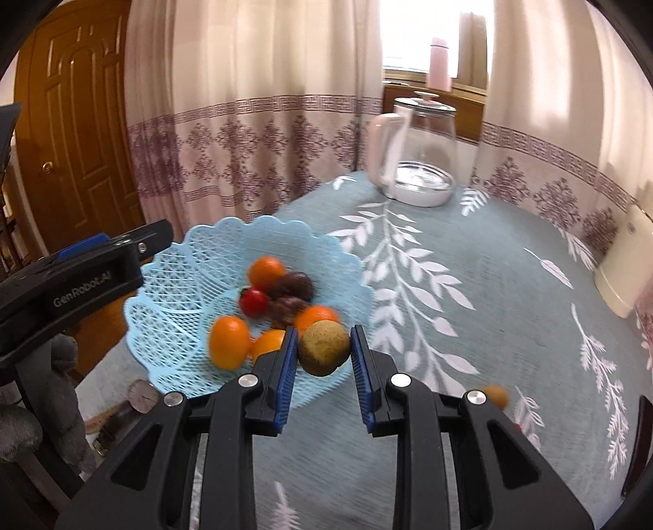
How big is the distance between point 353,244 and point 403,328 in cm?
13.7

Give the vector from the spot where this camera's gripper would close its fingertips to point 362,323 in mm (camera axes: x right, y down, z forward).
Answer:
(29, 7, 68)

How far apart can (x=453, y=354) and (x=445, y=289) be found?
0.288ft

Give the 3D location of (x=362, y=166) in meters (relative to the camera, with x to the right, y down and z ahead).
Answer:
(0.110, -0.292, 0.672)

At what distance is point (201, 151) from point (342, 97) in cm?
78.3

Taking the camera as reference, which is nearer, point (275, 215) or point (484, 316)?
point (484, 316)

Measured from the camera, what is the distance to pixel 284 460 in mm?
143

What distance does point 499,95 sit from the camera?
1.101ft

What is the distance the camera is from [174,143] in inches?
40.88

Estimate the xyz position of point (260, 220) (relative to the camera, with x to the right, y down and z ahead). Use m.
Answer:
(-0.073, -0.055, 0.278)

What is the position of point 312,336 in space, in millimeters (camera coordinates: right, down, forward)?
(-5, 31, 112)

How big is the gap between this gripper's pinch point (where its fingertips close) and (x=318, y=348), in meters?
0.02

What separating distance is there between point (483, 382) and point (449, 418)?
6.80 inches

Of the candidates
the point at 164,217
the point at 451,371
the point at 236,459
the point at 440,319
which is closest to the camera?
the point at 236,459

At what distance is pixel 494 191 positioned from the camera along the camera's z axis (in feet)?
1.58

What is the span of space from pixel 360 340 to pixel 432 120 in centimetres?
40.7

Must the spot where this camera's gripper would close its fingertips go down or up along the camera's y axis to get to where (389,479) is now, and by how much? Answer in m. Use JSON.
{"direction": "down", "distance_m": 0.115}

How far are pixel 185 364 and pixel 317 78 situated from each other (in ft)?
2.29

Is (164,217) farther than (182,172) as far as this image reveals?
Yes

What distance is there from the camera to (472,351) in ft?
0.69

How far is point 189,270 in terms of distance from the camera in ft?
0.80

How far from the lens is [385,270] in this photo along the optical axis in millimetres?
298

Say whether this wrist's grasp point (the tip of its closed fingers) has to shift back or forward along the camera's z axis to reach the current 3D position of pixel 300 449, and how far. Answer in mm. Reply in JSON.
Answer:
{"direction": "forward", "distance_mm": 21}

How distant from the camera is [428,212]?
0.41 m

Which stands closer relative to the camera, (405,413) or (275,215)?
(405,413)

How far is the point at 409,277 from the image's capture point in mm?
289

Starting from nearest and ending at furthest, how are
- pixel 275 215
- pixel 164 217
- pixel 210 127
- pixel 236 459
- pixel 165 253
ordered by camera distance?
pixel 236 459
pixel 165 253
pixel 275 215
pixel 210 127
pixel 164 217
